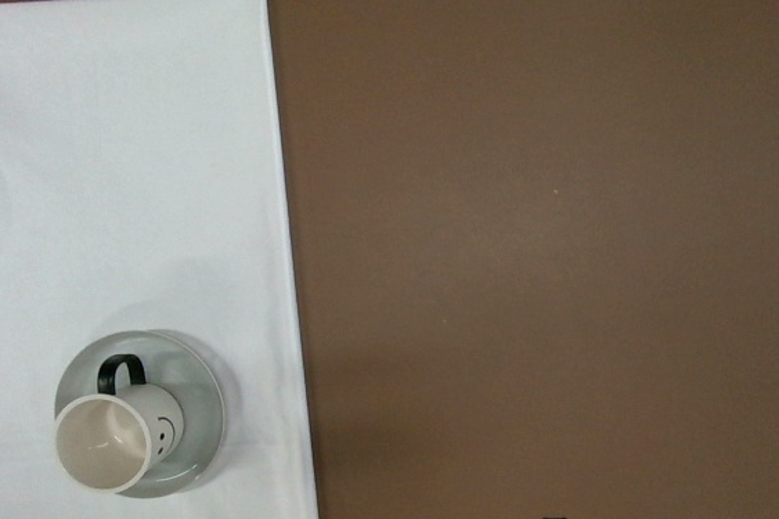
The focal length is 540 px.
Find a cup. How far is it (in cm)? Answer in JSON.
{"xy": [114, 435], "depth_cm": 58.5}
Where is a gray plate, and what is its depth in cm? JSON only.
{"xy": [172, 363], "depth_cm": 57.7}
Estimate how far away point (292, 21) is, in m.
0.54
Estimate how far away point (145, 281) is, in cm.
57.3
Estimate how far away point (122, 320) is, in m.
0.58
